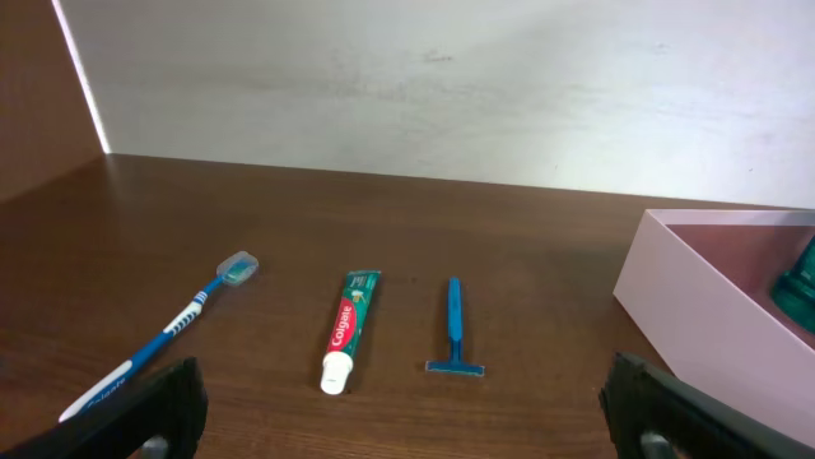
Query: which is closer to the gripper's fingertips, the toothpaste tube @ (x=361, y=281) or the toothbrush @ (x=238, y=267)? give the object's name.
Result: the toothpaste tube
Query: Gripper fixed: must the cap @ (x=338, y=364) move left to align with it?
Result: no
